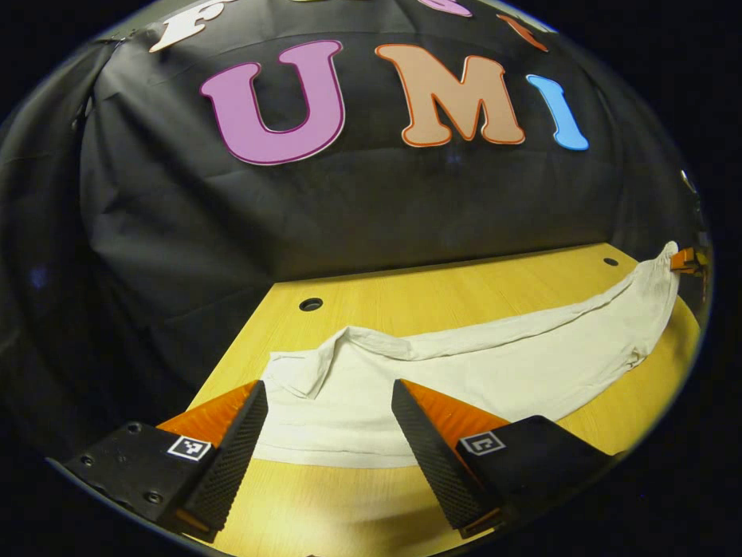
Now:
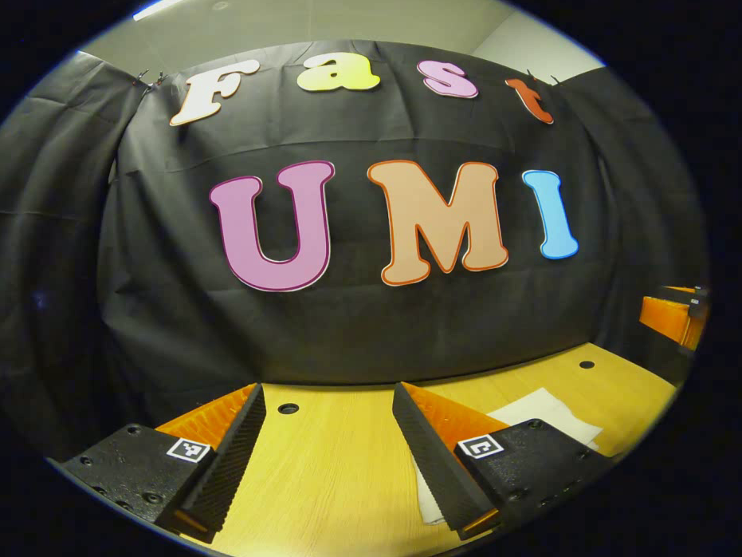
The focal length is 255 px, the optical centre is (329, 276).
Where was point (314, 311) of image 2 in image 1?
[330, 184]
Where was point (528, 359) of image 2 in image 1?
[549, 249]
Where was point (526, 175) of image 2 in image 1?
[530, 78]
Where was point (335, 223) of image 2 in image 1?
[346, 90]
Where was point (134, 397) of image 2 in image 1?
[137, 331]
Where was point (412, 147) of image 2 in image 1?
[416, 38]
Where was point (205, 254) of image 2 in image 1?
[199, 144]
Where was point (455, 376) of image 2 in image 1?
[482, 259]
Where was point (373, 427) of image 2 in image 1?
[412, 313]
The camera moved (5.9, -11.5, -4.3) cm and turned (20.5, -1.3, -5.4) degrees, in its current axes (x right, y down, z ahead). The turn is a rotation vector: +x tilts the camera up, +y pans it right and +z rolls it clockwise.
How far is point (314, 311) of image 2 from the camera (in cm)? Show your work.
Same point in image 1: (330, 184)
Lens distortion: too large to triangulate
Depth by eye ≈ 56.8 cm
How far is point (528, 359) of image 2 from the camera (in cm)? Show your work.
Same point in image 1: (549, 249)
Lens distortion: too large to triangulate
Depth by eye ≈ 53.1 cm
